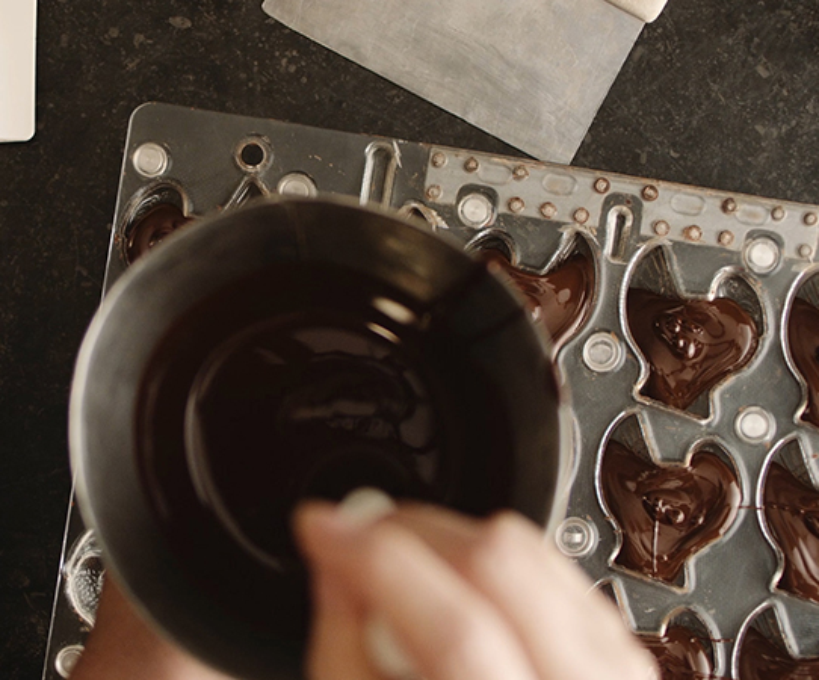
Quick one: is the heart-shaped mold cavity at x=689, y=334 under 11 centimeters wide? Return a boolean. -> true
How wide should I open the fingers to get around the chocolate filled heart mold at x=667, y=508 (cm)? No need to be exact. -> 5 centimeters
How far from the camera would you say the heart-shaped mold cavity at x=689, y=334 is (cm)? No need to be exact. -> 41 centimeters
